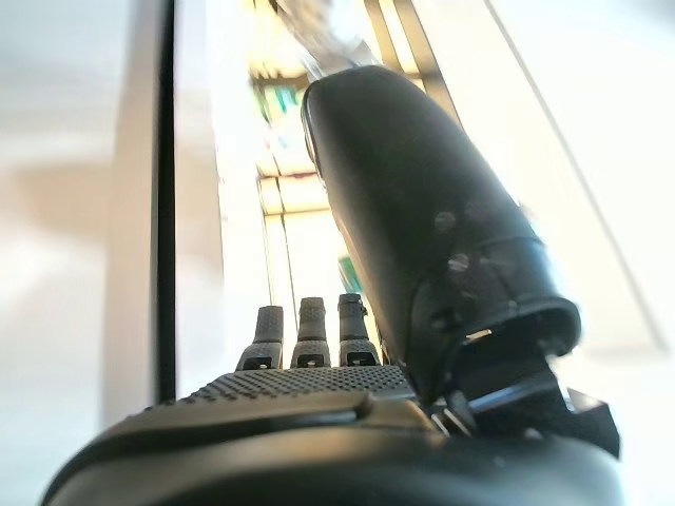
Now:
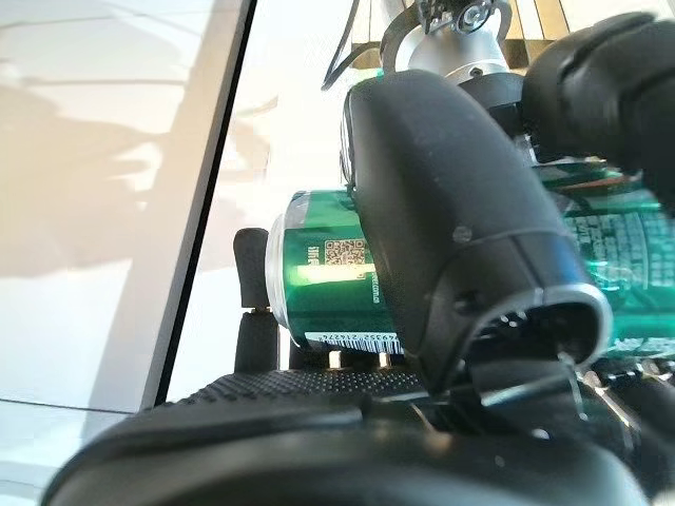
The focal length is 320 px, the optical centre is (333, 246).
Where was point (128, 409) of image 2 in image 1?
hidden
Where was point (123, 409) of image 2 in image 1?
hidden
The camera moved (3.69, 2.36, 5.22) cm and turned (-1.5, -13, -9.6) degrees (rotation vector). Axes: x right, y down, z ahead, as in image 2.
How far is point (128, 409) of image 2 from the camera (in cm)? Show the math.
Match in image 1: hidden, so can't triangulate
Depth by eye ~ 23.2 cm
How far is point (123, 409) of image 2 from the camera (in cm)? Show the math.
Match in image 1: hidden, so can't triangulate
Depth by eye ~ 23.2 cm
